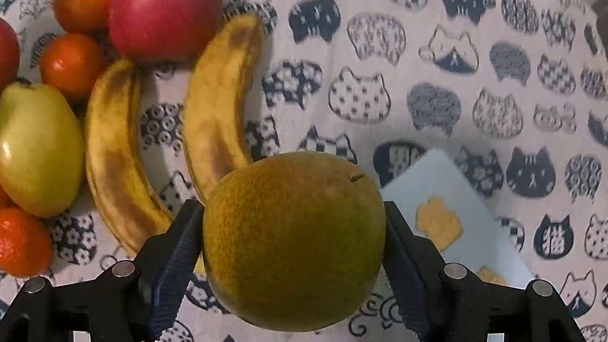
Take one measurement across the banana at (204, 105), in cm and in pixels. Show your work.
True span ≈ 3.3 cm
Endpoints: (184, 103), (242, 109)
Span in pixels = √((242 - 184)² + (109 - 103)²) = 58 px
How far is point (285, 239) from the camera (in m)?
0.086
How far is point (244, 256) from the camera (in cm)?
8.7
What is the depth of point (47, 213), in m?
0.147
